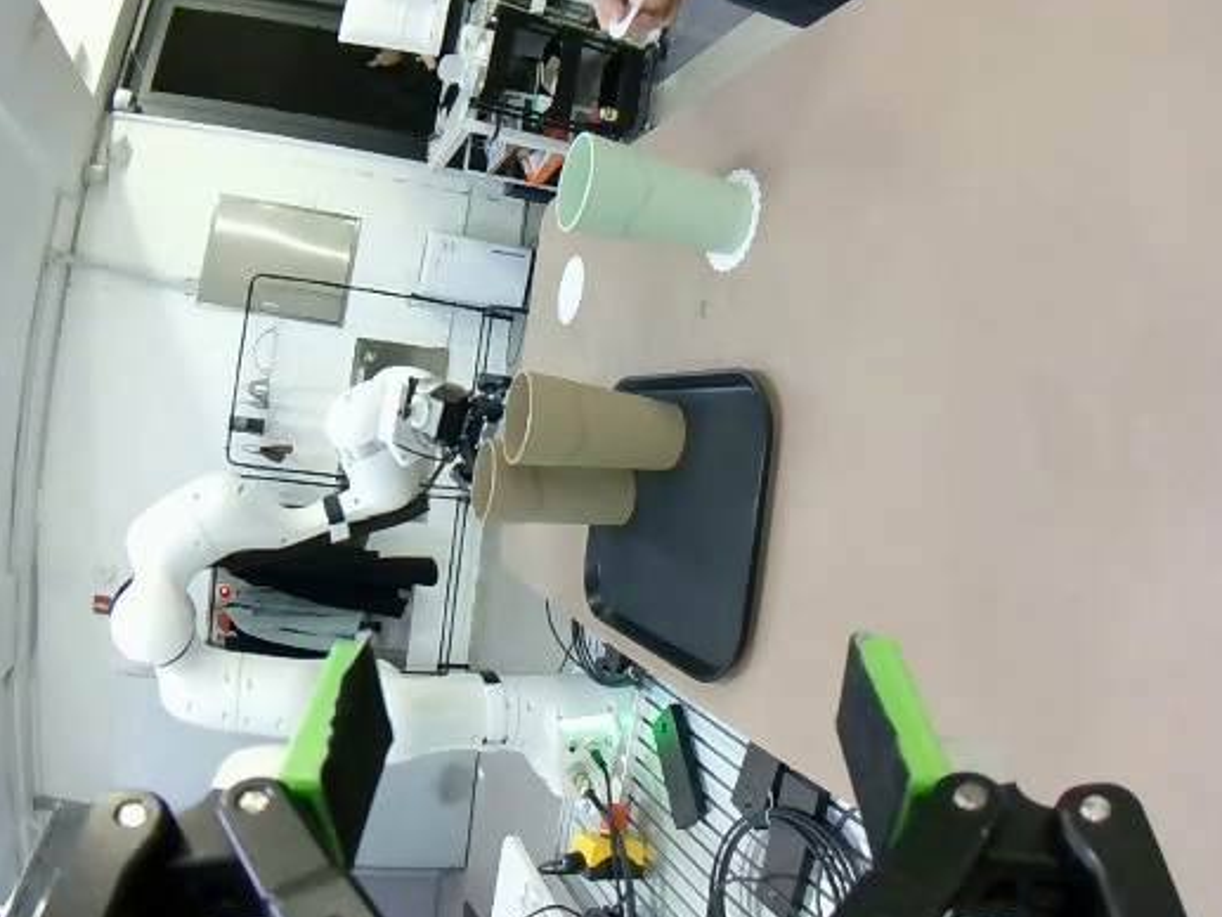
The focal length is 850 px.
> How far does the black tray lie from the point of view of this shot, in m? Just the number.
0.786
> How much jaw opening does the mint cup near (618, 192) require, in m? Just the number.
0.069
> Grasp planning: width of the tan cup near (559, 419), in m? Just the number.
0.071
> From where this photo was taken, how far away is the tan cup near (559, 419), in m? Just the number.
0.740
